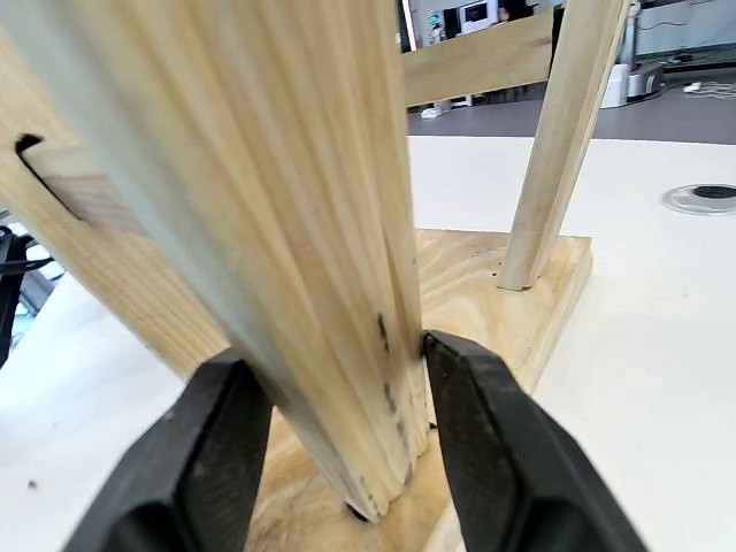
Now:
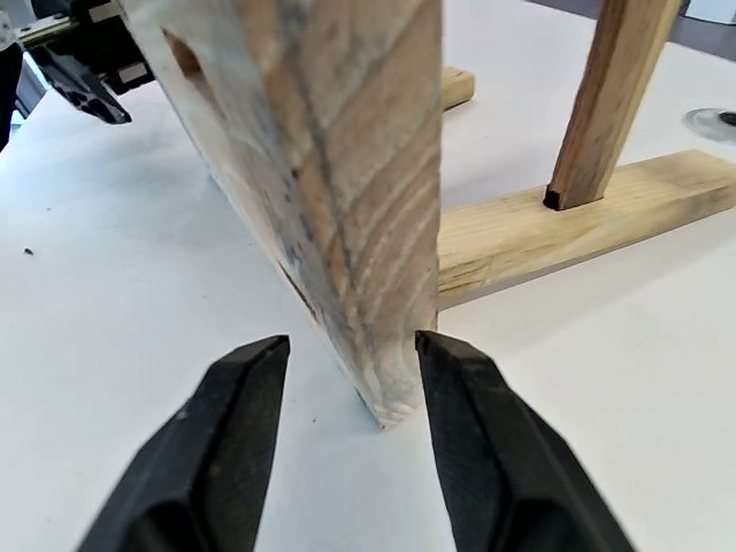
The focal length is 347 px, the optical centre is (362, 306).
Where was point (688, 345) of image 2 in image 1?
out of view
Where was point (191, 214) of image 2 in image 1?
hidden
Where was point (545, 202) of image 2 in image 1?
moved
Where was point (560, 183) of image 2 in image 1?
moved
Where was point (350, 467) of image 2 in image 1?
out of view
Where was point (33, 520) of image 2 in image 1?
out of view
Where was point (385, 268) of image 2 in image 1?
moved
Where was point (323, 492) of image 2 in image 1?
out of view
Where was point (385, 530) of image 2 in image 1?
out of view
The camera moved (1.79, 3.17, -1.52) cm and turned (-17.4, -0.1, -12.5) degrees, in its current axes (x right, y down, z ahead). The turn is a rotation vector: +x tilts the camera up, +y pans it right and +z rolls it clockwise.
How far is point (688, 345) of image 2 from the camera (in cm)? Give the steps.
Same point in image 1: out of view, so can't triangulate
Estimated depth ≈ 14.4 cm
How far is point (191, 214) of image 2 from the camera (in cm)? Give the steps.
Same point in image 1: hidden, so can't triangulate
Estimated depth ≈ 23.4 cm
